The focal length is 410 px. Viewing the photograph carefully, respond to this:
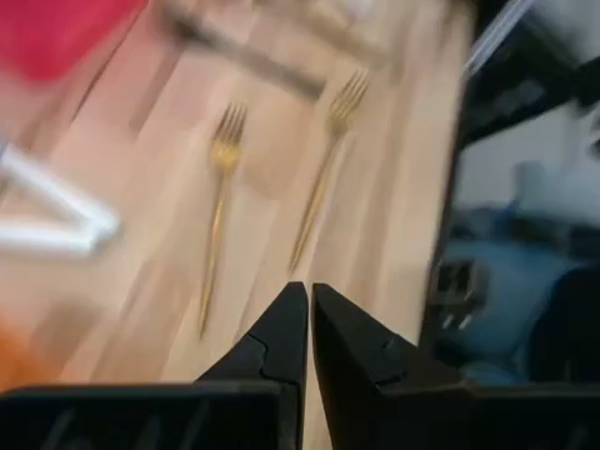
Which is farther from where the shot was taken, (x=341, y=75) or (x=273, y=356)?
(x=341, y=75)

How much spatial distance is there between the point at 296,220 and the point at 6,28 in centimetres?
25.8

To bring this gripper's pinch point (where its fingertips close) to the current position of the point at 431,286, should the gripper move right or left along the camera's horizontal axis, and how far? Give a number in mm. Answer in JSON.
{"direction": "right", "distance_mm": 134}

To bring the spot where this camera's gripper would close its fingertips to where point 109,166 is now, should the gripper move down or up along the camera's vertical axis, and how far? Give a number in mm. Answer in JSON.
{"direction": "up", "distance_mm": 63}

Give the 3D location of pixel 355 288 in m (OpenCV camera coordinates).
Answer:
(0.052, 0.060, 0.385)

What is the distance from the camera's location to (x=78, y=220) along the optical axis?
0.267 m

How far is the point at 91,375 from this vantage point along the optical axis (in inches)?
9.95

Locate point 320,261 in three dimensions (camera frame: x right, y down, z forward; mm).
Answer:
(18, 34, 370)

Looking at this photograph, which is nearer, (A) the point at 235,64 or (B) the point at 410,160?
(A) the point at 235,64

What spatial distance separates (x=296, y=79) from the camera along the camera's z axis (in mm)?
400

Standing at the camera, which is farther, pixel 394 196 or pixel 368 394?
pixel 394 196

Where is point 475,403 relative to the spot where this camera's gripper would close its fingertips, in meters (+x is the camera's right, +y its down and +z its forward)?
(0.013, -0.004, -0.073)

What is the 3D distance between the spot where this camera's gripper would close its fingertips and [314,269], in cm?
25.5

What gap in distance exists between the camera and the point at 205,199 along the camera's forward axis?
0.322m

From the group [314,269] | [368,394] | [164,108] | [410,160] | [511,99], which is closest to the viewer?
[368,394]

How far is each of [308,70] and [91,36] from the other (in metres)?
0.202

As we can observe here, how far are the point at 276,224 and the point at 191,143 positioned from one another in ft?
0.324

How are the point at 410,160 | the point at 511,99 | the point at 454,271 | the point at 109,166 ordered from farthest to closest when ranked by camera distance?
the point at 511,99 → the point at 410,160 → the point at 454,271 → the point at 109,166

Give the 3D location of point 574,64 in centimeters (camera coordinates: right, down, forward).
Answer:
(44.9, -26.4, 69.4)

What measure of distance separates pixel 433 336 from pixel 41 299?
0.355 m

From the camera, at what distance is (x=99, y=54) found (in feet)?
0.983

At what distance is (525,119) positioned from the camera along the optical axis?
750 millimetres

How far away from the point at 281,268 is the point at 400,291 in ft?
0.456

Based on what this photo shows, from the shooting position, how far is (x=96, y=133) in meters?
0.287

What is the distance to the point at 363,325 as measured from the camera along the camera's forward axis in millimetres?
80

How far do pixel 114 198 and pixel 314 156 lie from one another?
0.188m

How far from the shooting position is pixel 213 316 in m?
0.305
